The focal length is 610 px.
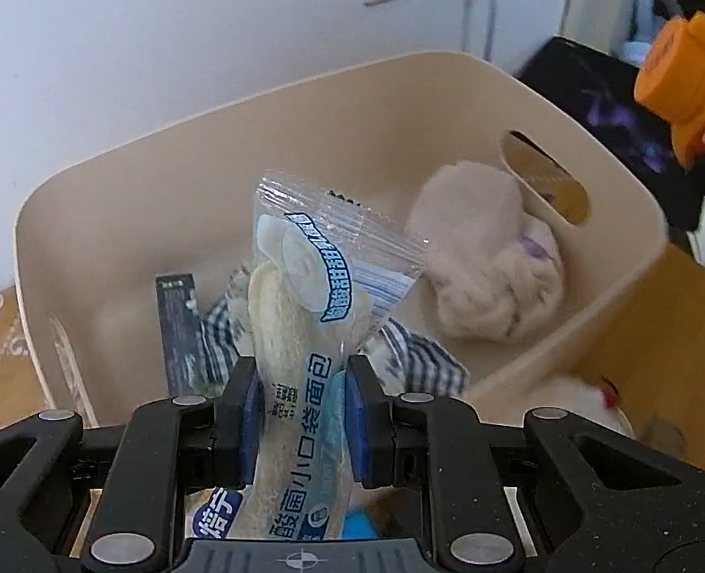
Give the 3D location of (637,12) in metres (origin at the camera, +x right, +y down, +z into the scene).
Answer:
(0.454, -0.411, 0.808)

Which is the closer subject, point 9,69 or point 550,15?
point 9,69

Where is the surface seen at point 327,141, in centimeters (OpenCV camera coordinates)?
(-1.5, -9.0, 37.3)

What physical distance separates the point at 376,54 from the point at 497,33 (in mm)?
208

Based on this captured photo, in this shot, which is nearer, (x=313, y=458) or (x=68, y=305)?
(x=313, y=458)

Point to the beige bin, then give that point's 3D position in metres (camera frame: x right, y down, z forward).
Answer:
[109, 214], at (-0.134, -0.038, 0.317)

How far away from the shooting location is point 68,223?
300 mm

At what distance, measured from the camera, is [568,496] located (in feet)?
0.248

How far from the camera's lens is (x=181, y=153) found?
0.322 m

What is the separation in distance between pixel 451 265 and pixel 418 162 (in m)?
0.102

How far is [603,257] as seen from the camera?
13.12 inches

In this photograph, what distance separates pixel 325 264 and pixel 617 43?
0.887 meters

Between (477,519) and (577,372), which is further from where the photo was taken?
(577,372)

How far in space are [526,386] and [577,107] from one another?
0.487 metres

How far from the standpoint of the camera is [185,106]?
40.6cm

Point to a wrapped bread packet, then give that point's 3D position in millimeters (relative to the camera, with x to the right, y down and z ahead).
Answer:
[305,296], at (-10, 2, 137)

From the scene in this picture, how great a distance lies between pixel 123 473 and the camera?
78mm

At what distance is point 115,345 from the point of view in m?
0.352

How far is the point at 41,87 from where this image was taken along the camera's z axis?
0.316m
